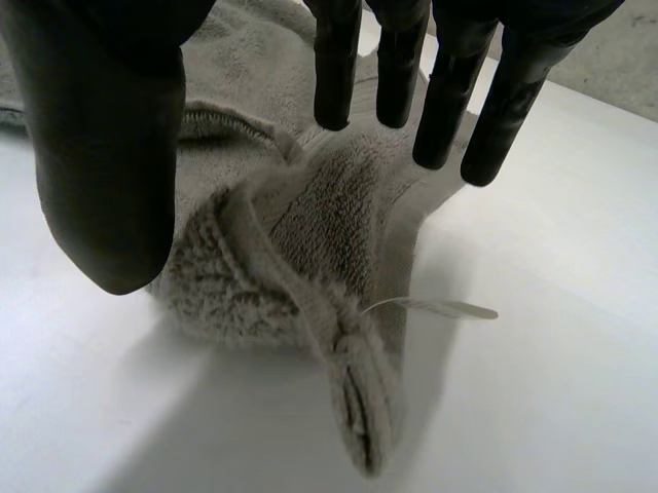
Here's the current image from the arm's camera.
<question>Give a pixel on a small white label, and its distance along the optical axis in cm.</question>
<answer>(442, 306), 30.6 cm</answer>
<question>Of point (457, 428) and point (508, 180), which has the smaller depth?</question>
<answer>Point (457, 428) is nearer.</answer>
